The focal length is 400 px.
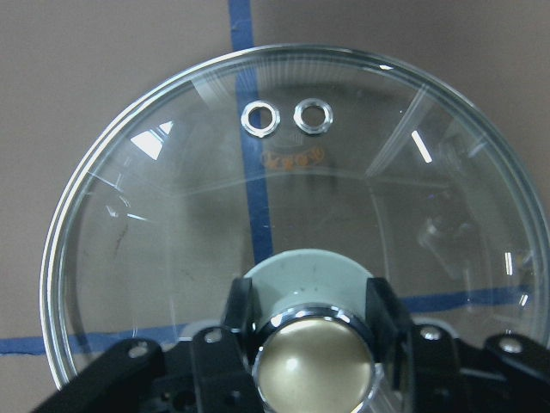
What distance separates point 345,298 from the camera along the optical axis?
0.143 m

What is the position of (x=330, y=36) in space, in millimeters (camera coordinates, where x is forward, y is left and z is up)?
(190, -23, 79)

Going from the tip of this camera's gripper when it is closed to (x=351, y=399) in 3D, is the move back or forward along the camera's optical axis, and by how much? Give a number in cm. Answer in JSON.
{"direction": "back", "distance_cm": 3.4}

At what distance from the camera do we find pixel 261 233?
0.198 m

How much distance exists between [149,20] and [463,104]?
0.494ft

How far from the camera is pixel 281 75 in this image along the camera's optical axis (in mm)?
186

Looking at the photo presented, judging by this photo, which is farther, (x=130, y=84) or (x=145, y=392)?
(x=130, y=84)

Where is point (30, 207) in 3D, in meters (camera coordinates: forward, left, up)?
(0.195, 0.122, -0.001)

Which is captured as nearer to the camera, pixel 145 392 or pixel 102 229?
pixel 145 392

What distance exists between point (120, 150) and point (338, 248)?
0.378ft

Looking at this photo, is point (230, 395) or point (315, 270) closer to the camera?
point (230, 395)

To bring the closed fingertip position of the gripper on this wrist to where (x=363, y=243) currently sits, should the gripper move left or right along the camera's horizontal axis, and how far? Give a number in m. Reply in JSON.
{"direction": "right", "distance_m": 0.029}

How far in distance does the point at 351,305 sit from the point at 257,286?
34 mm

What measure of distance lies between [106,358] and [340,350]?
2.67 inches

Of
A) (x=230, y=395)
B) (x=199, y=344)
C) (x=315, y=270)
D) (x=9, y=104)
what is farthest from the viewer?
(x=9, y=104)

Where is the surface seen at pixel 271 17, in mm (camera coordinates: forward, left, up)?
(187, 5, 87)

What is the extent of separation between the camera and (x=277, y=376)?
12.5 centimetres

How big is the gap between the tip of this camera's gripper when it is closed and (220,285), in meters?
0.062

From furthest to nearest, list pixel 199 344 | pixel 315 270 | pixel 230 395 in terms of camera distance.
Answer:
pixel 315 270 > pixel 199 344 > pixel 230 395

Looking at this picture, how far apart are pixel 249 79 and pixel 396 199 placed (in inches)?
3.60

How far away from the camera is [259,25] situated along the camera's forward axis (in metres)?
0.187

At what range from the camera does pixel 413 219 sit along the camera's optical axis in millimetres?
202

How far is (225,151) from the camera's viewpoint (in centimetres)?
19.0

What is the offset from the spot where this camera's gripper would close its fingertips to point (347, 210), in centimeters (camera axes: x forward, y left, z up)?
(4.0, -2.1, 3.6)

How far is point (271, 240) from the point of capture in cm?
19.9

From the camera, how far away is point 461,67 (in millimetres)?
196

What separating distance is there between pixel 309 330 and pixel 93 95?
0.146 metres
